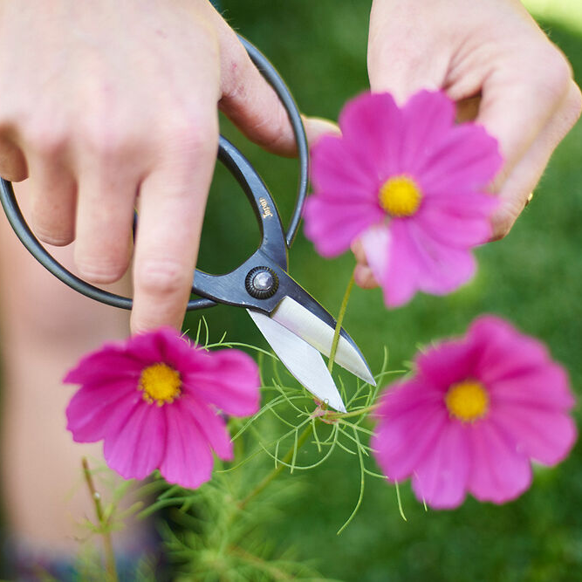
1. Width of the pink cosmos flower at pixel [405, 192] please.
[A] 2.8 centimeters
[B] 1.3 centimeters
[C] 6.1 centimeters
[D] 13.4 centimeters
C
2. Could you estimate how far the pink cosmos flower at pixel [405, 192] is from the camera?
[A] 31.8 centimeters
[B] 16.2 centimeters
A
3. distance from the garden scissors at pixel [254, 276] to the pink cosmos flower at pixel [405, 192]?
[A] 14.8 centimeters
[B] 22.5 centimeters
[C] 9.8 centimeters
C
